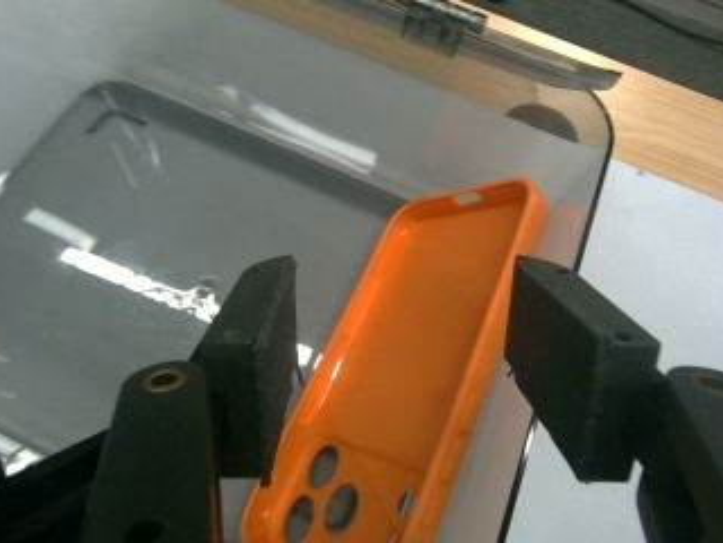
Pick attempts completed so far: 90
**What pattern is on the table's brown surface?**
Light wood grain

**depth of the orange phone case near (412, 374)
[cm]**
18.8 cm.

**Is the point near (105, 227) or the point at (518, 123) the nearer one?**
The point near (105, 227).

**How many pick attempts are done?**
90 pick attempts

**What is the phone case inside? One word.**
Container

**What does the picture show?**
A robot gripper's two black fingers are positioned around an orange phone case inside a clear plastic container.

